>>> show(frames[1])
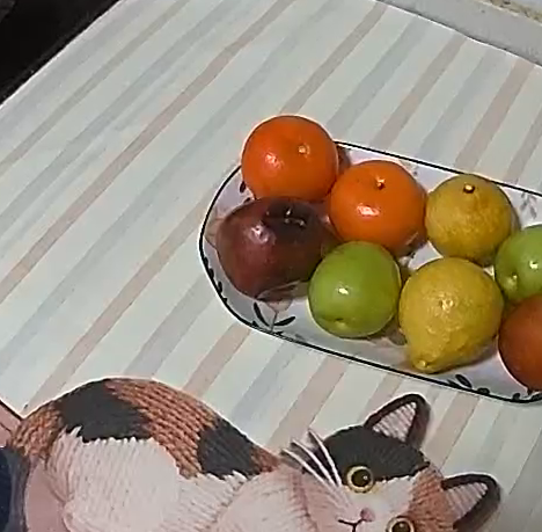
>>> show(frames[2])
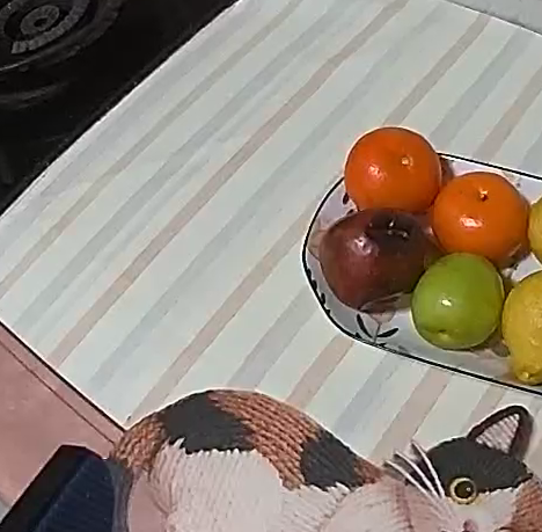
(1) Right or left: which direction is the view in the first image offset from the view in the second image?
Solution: Right.
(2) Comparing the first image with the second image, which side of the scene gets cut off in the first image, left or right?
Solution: Left.
